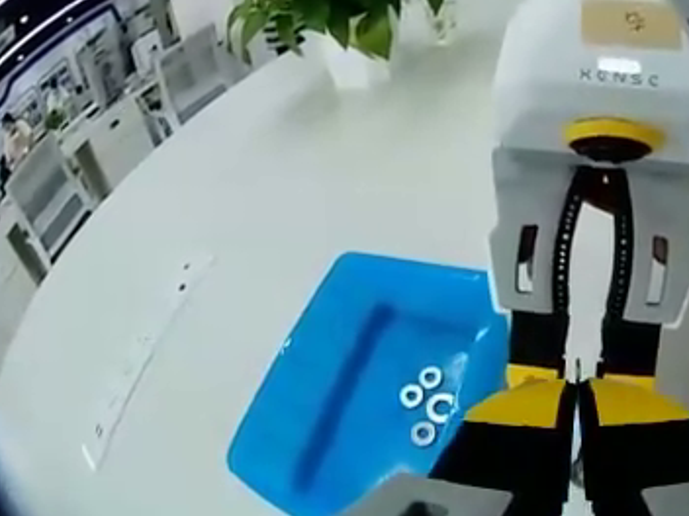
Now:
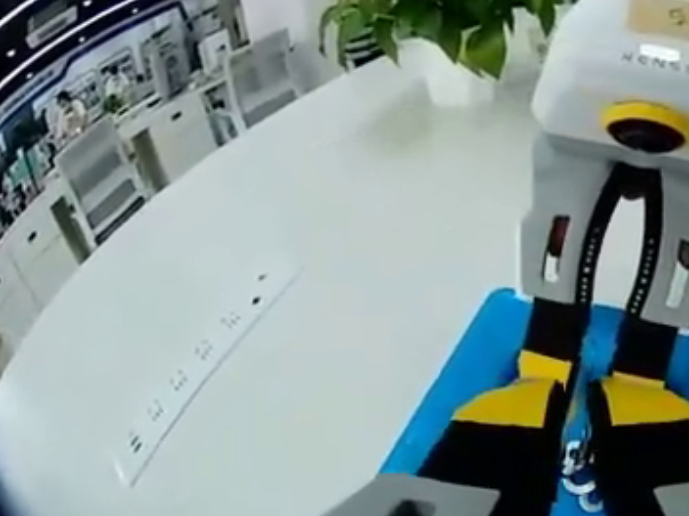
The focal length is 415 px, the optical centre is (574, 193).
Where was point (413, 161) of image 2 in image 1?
[312, 146]
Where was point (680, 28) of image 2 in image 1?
moved
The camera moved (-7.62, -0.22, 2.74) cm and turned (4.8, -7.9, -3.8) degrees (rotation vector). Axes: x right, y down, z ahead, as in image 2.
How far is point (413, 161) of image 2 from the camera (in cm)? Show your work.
Match in image 1: (312, 146)
Lens distortion: too large to triangulate
Depth by eye ≈ 49.4 cm
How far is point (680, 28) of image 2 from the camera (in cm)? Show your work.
Match in image 1: it moved, so can't triangulate
Depth by eye ≈ 10.0 cm
